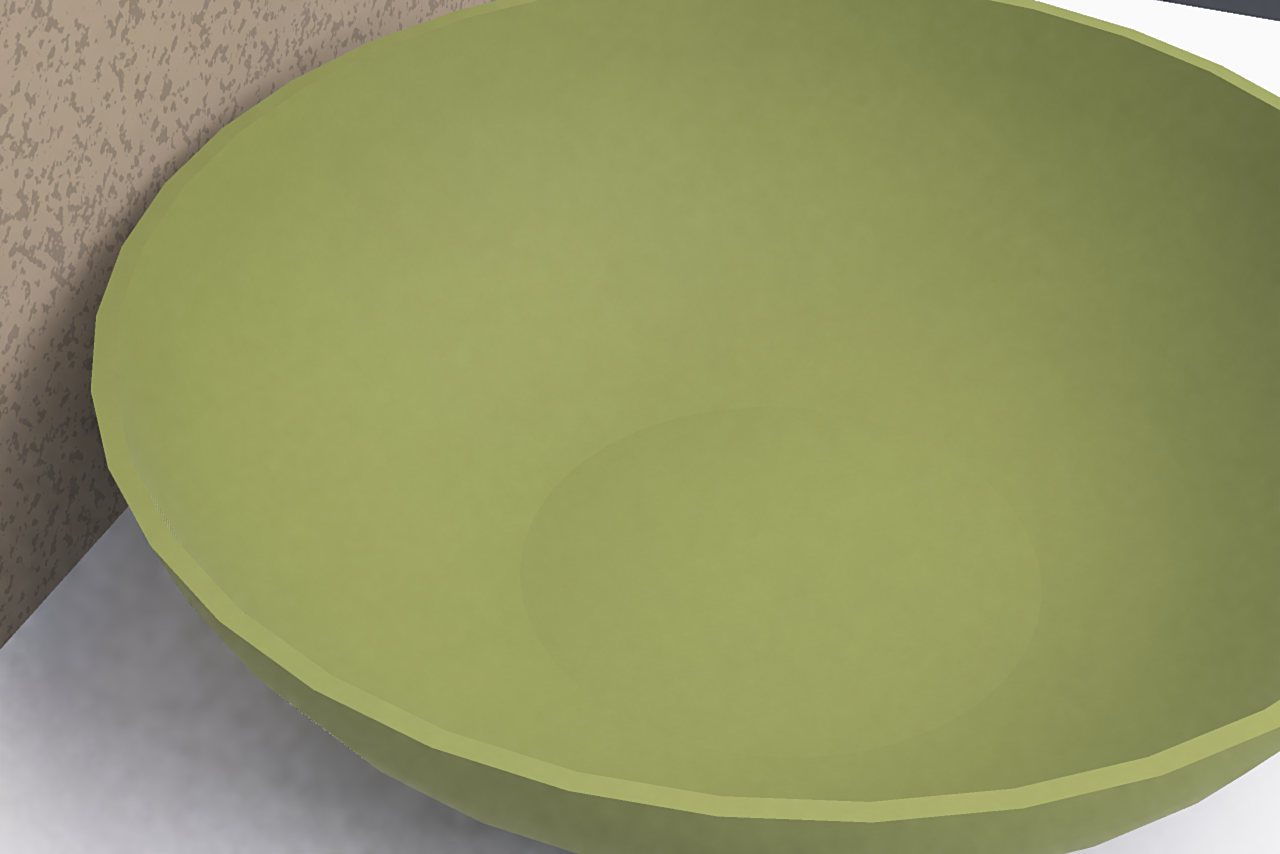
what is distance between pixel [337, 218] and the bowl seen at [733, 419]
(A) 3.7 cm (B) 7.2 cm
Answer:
B
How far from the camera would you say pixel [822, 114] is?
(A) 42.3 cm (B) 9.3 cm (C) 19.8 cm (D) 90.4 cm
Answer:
A
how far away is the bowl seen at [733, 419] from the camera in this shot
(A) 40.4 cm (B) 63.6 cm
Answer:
A
